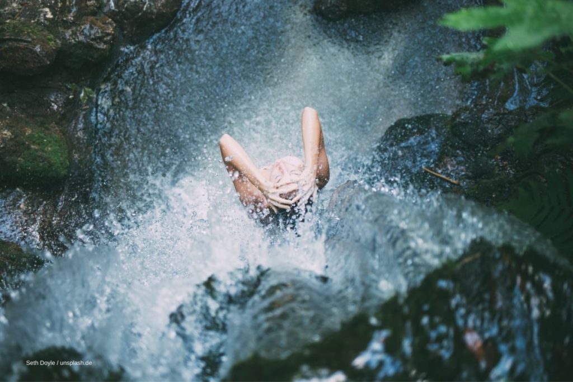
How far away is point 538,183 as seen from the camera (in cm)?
302

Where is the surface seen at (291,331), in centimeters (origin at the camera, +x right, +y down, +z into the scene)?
(2, 64, 204)

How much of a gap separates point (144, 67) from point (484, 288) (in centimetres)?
346

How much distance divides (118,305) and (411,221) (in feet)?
5.92

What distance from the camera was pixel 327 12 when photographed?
425 cm

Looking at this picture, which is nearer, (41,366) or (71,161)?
(41,366)

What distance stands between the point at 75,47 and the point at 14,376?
9.04 ft

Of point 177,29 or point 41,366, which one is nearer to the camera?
point 41,366

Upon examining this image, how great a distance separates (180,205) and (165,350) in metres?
1.86

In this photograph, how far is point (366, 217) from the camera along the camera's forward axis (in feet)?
9.56

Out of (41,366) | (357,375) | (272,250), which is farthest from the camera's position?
(272,250)

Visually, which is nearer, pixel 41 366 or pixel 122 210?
pixel 41 366

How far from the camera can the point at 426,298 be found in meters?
2.05

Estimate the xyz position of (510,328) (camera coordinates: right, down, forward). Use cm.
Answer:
(100, 62, 203)

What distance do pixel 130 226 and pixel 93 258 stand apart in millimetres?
606

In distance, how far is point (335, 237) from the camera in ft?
10.4

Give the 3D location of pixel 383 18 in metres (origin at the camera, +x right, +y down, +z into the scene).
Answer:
(0.91, -1.62, 4.25)

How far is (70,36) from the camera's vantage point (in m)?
3.86

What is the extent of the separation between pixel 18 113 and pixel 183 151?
139 cm

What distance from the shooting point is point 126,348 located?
2422 mm

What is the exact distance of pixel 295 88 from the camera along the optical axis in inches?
168

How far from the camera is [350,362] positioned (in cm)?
188

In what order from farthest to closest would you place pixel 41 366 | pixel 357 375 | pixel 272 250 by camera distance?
pixel 272 250 > pixel 41 366 > pixel 357 375
